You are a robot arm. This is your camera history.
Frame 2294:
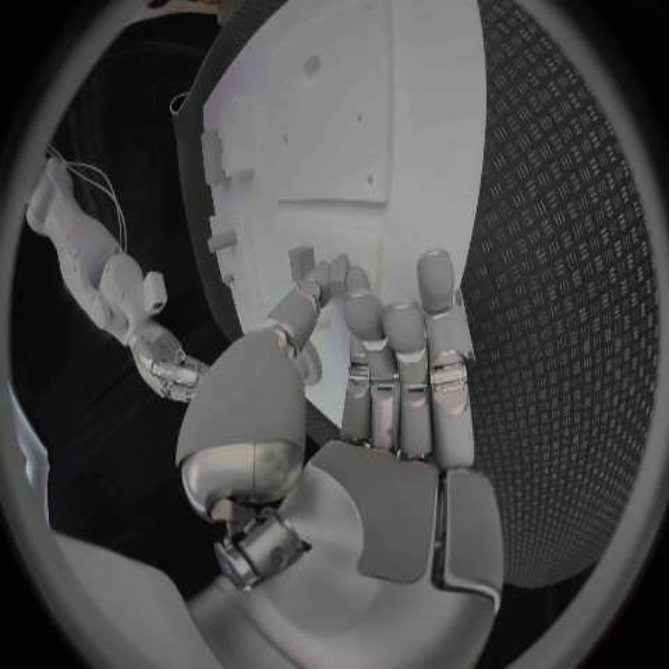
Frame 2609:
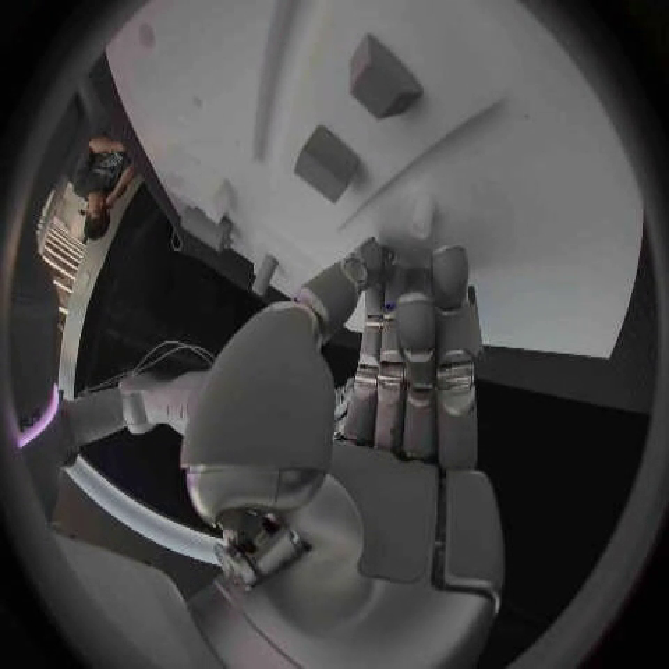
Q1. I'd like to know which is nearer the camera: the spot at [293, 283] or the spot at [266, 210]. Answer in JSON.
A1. {"value": "spot at [266, 210]"}

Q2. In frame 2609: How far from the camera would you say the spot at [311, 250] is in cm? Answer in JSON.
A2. {"value_cm": 17.1}

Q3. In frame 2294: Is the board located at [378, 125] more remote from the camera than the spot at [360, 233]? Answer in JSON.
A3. {"value": false}

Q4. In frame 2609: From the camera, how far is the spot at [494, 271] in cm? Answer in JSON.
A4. {"value_cm": 8.5}

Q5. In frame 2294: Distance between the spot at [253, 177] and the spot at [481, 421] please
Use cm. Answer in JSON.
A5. {"value_cm": 29.4}

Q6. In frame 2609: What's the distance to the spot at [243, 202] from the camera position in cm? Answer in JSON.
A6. {"value_cm": 14.6}

